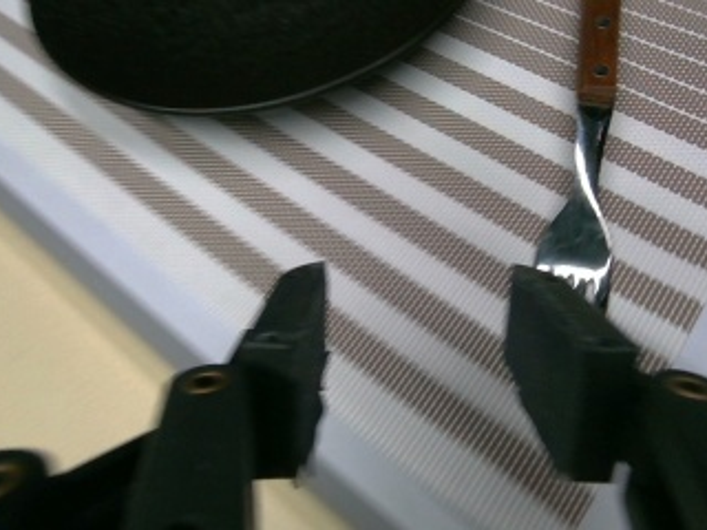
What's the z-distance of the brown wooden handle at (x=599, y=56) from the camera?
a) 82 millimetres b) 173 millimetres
b
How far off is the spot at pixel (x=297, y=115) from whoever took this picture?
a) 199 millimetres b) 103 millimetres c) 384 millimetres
a
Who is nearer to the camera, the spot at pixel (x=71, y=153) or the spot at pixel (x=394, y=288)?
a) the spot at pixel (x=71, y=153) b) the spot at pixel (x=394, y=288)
b
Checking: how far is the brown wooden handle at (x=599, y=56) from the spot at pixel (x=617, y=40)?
12 millimetres
